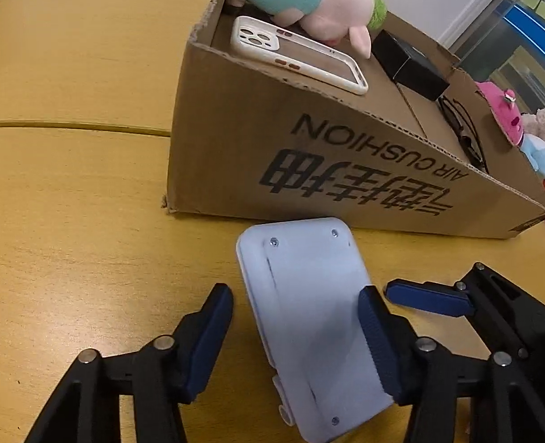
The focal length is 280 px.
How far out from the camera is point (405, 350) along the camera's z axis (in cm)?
7.0

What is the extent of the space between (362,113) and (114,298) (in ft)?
0.427

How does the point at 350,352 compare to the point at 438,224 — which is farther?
the point at 438,224

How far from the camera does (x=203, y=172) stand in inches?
4.33

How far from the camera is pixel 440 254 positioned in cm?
20.6

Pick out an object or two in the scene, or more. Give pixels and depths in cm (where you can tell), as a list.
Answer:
- phone case [294,53]
- table [48,220]
- black box [409,63]: 30.1 cm

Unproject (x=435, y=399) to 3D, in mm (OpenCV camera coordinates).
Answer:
(39, 45, 49)

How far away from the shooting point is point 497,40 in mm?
617

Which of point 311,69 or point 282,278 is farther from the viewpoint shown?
point 311,69

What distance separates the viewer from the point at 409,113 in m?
0.300

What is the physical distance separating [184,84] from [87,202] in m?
0.094

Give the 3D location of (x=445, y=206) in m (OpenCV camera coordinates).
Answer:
(0.112, -0.009, 0.154)

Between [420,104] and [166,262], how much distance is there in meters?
0.382

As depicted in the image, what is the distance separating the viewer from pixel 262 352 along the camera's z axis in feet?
0.404

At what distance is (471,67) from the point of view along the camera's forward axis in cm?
77.4

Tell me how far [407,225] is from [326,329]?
0.353ft

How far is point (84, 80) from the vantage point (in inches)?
5.92

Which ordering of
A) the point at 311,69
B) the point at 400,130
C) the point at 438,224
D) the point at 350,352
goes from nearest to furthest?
the point at 400,130
the point at 350,352
the point at 438,224
the point at 311,69
